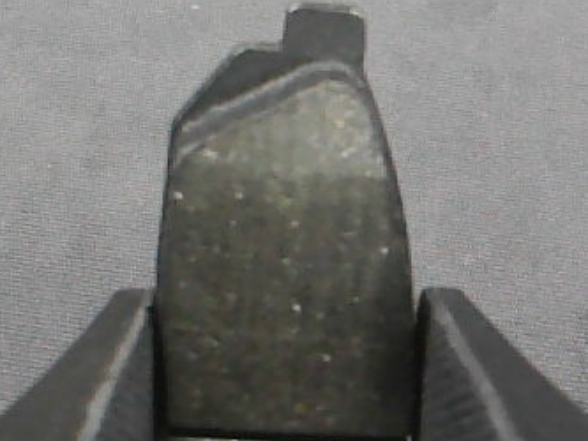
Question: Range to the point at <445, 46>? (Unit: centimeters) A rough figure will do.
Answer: about 47 centimeters

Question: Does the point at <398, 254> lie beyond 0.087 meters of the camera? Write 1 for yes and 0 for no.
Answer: 1

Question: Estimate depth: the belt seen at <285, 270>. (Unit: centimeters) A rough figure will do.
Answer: about 12 centimeters

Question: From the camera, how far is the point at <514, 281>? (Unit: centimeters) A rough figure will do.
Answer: about 41 centimeters

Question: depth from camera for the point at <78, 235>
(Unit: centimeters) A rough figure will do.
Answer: about 42 centimeters

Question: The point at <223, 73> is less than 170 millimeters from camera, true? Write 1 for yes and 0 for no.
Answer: 1

